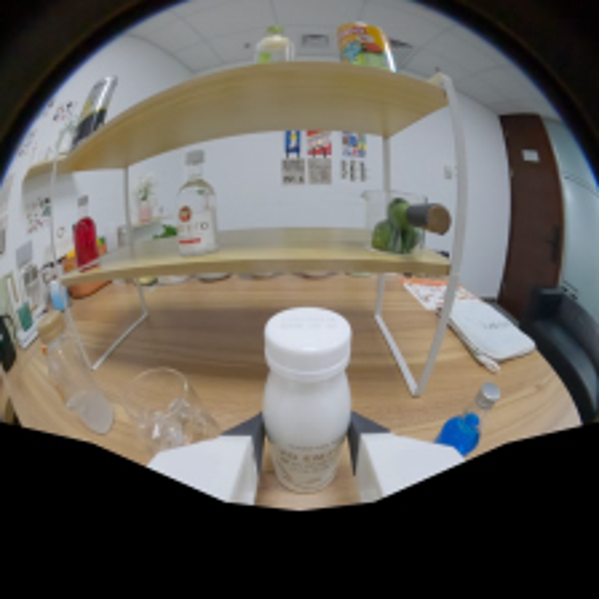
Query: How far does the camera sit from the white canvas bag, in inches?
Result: 12.2 inches.
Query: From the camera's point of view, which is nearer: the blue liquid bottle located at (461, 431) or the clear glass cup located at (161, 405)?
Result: The blue liquid bottle.
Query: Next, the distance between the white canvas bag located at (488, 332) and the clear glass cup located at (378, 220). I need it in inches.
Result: 12.7 inches.
